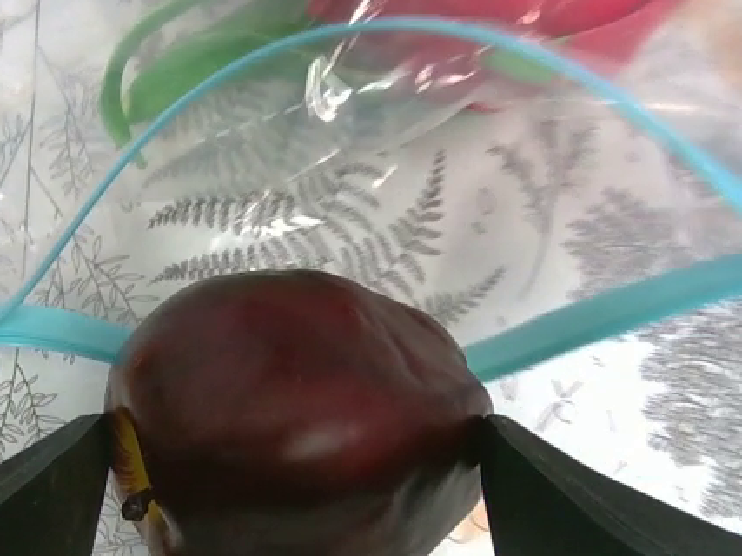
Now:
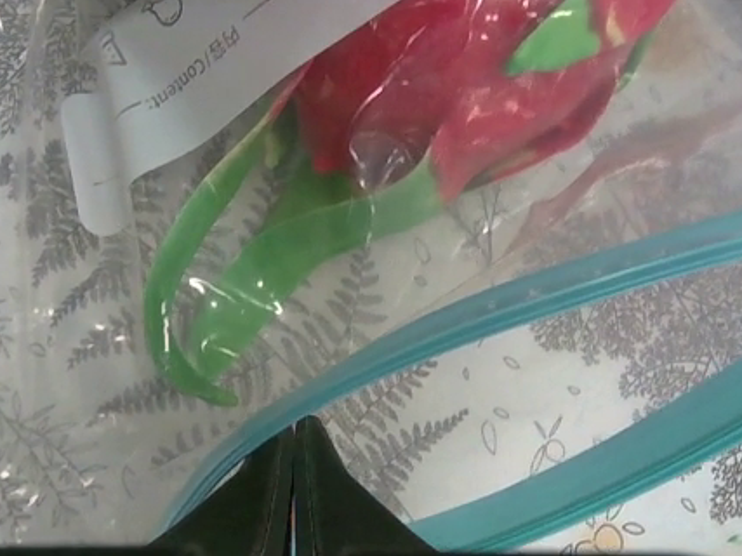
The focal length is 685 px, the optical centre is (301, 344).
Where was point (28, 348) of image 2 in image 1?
[119, 199]
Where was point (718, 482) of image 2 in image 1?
[715, 480]
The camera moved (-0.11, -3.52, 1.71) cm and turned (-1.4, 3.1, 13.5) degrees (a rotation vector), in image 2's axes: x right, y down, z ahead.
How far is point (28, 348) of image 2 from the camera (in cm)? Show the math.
Match in image 1: (119, 199)
Lens distortion: small
Corrected for the turn = (119, 199) rotated by (1.4, -3.1, -13.5) degrees = (46, 231)
Disparity in y = 231 - 348 = -117 px
Pixels from centre = 231 - 344 = -113 px
Depth = (focal length * move down - pixels from centre * move ahead) / disparity = (685 * (-3.52) - (-113) * 1.71) / (-117) = (-2411.2 - (-193.23)) / (-117) = -2217.97 / (-117) = 19.0 cm
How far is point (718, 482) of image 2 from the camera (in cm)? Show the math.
Match in image 1: (715, 480)
Lens distortion: small
Corrected for the turn = (715, 480) rotated by (1.4, -3.1, -13.5) degrees = (683, 366)
Disparity in y = 366 - 482 = -116 px
Pixels from centre = 366 - 344 = 22 px
Depth = (focal length * move down - pixels from centre * move ahead) / disparity = (685 * (-3.52) - 22 * 1.71) / (-116) = (-2411.2 - 37.62) / (-116) = -2448.82 / (-116) = 21.1 cm
